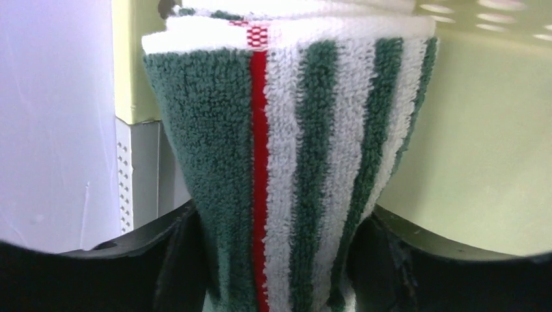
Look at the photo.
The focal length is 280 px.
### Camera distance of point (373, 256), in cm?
Around 9.5 centimeters.

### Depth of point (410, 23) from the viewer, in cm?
Around 6.2 centimeters.

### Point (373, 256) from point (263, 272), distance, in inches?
Around 1.5 inches.

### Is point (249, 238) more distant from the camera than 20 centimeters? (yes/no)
No.

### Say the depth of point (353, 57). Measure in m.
Around 0.061 meters.

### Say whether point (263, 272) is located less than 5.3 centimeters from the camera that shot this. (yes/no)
No.

